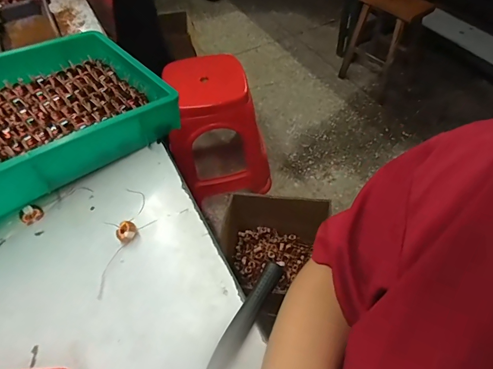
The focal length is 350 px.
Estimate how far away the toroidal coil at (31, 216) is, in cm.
48.0
